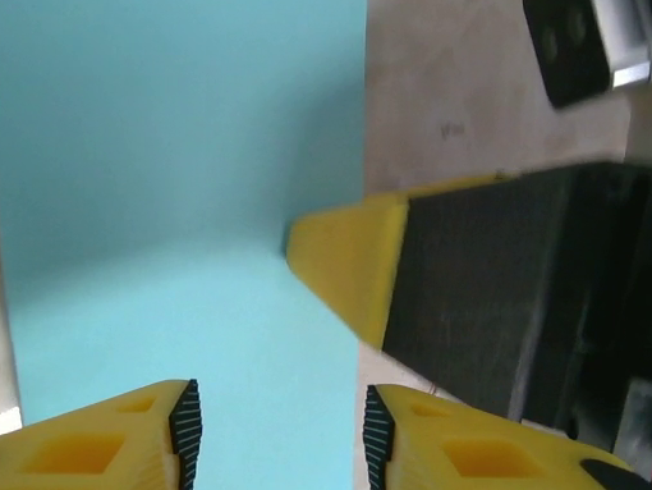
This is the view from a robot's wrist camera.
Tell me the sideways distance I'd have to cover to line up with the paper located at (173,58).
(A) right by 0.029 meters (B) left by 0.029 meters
(B)
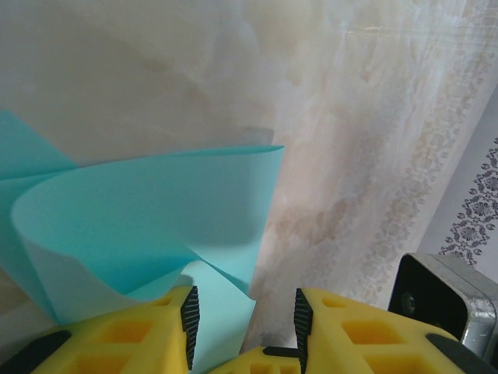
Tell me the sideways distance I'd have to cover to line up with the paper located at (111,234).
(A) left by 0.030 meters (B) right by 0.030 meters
(A)
